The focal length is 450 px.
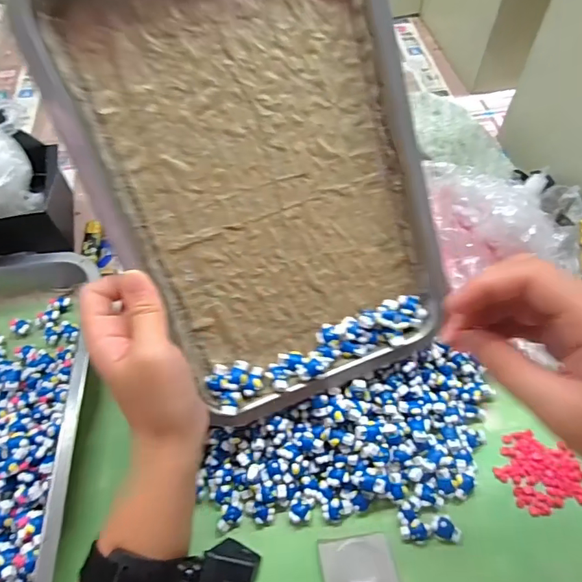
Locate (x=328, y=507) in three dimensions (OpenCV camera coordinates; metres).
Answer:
(0.028, 0.161, 0.340)

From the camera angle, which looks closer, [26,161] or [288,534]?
[288,534]

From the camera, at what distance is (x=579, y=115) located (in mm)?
413

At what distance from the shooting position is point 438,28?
27.82 inches

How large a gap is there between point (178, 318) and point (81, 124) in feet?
0.439

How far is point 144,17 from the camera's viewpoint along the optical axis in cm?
26.6

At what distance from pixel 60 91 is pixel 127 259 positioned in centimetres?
10.2

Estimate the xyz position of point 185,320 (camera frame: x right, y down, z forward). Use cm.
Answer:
(-7.4, 2.1, 32.3)

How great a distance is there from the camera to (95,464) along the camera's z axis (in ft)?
1.135

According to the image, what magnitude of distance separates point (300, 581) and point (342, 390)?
136mm

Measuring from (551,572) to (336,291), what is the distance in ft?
0.817

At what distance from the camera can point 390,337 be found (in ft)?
1.144

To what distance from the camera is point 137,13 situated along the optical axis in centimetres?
26.5

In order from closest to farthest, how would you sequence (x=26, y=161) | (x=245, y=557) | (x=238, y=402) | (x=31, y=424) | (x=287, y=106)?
(x=245, y=557) < (x=287, y=106) < (x=238, y=402) < (x=31, y=424) < (x=26, y=161)

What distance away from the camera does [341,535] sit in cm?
33.4

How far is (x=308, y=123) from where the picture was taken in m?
0.305

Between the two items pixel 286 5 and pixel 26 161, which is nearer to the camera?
pixel 286 5

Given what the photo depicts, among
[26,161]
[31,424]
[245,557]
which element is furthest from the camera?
[26,161]

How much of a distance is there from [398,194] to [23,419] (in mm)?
344

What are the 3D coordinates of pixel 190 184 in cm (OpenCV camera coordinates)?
(-6.6, -6.9, 29.8)

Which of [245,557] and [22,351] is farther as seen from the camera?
[22,351]

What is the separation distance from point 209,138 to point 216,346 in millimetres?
146

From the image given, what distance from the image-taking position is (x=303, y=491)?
1.133 ft
